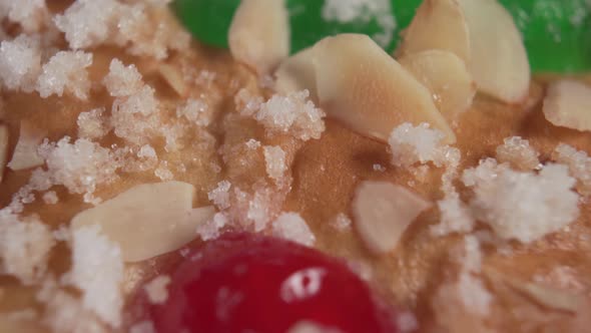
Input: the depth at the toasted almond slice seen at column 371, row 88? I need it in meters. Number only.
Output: 0.12
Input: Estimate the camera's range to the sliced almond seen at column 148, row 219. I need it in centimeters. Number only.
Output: 11
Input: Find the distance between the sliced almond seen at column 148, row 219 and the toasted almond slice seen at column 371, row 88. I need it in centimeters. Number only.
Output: 3
